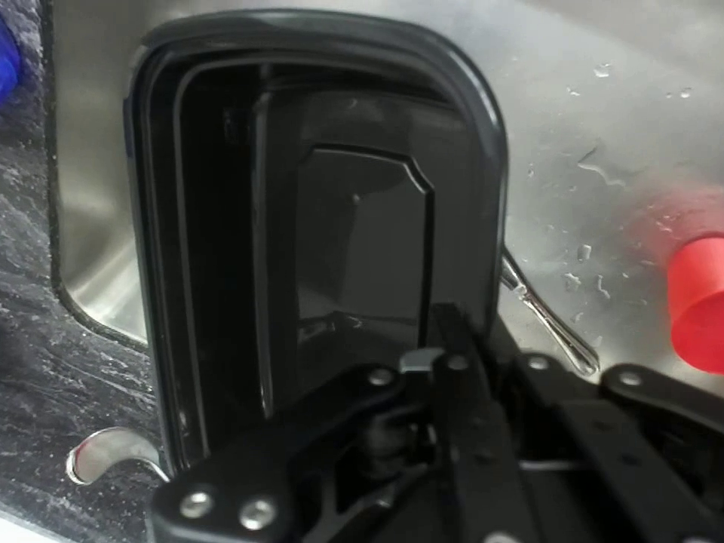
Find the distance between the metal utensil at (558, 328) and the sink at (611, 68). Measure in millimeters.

223 mm.

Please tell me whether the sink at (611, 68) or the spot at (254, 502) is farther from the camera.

The sink at (611, 68).

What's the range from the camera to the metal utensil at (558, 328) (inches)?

19.4 in.

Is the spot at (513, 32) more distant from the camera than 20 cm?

Yes.

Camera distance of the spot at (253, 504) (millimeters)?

86 mm.

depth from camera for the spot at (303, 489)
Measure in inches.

3.8 in.

